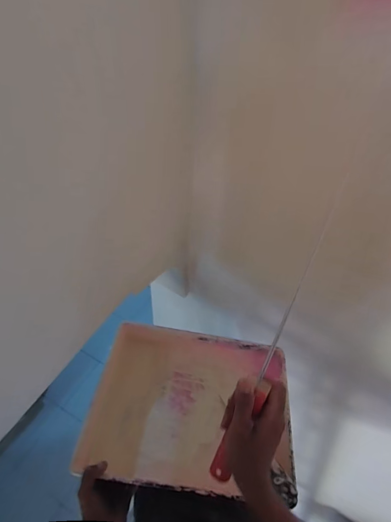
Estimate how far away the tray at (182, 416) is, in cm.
60.0
